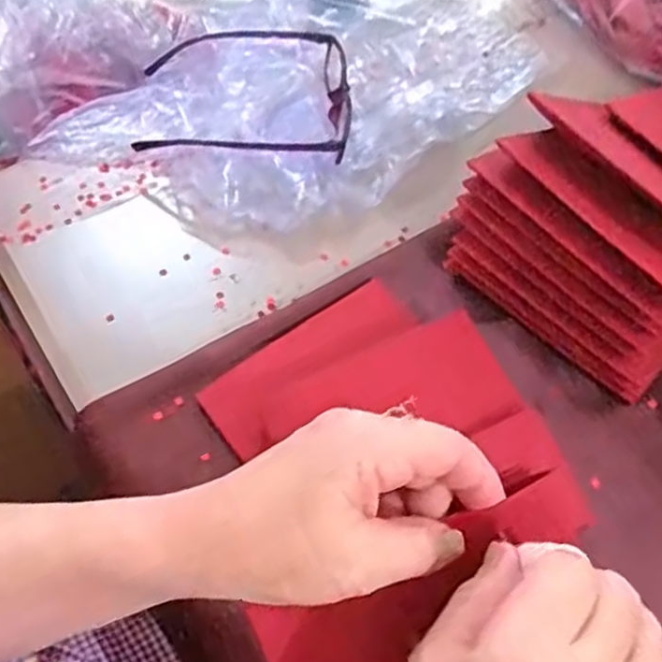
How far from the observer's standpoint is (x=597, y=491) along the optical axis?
41.1 centimetres

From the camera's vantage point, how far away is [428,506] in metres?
0.285

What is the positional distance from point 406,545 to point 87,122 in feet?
1.303

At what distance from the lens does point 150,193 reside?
494 mm

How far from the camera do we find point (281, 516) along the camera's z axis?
246 millimetres

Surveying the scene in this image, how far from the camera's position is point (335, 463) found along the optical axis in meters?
0.253

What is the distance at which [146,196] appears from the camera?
0.492 metres

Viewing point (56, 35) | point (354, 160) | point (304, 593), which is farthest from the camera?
point (56, 35)

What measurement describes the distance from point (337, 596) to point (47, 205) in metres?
0.351

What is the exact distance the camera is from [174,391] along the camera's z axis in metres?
0.409

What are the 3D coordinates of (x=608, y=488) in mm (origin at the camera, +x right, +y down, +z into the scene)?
(156, 90, 412)

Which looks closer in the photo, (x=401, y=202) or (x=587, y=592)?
(x=587, y=592)

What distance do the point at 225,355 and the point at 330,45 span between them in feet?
0.908

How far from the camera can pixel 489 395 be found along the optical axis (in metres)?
0.408

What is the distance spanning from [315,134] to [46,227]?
0.195 m

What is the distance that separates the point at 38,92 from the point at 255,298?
11.28 inches

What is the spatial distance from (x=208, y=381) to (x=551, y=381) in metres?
0.206

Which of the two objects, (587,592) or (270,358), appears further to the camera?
(270,358)

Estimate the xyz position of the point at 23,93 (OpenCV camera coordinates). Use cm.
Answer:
(-25.2, -19.5, 57.3)

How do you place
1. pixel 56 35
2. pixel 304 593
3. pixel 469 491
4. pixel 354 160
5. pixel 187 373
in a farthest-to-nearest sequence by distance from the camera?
pixel 56 35 → pixel 354 160 → pixel 187 373 → pixel 469 491 → pixel 304 593

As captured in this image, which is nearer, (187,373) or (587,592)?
(587,592)

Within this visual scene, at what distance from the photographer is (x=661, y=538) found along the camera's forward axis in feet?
1.307

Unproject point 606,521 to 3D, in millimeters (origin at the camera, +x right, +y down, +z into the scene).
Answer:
(150, 105, 399)
